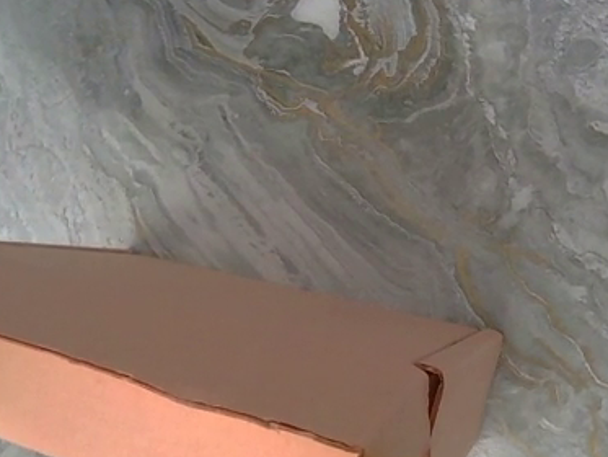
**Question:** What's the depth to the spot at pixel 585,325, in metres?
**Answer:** approx. 0.198 metres

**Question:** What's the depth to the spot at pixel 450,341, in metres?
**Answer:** approx. 0.180 metres

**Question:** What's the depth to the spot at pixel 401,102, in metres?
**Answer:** approx. 0.230 metres

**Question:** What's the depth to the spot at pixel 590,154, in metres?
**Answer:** approx. 0.203 metres

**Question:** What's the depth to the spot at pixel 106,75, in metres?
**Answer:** approx. 0.281 metres

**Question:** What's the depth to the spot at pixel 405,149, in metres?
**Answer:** approx. 0.227 metres

